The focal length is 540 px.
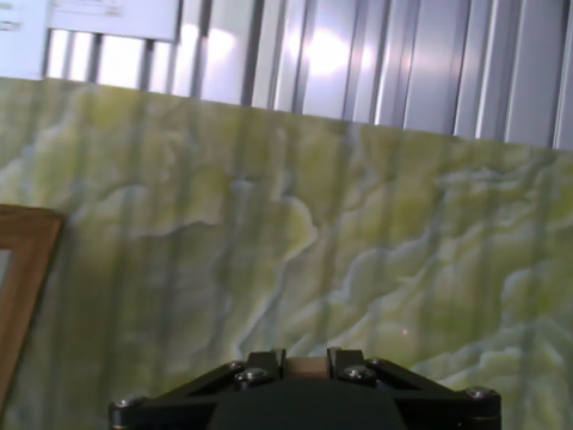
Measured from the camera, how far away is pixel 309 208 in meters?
0.421

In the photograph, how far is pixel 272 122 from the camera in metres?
0.422

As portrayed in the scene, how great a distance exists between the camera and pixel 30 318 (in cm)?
42.2

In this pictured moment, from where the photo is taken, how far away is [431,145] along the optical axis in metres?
0.417

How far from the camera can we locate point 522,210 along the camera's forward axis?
0.415 metres

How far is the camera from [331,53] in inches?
16.64

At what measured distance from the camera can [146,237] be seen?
425mm

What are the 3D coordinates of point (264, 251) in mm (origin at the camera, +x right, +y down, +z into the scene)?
(-17, 28, 422)

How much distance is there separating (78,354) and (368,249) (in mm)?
238

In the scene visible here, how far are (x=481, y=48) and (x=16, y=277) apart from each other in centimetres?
39.1

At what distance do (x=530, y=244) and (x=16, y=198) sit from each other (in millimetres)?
400

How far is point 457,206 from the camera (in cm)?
41.6

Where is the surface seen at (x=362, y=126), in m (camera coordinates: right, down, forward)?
(0.059, -0.070, 0.419)

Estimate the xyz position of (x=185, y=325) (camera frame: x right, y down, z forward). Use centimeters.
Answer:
(-7.8, 8.6, 42.4)

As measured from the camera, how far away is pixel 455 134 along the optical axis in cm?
41.9

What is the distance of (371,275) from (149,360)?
184mm

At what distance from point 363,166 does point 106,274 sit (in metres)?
0.216

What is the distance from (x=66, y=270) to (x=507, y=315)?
344 millimetres
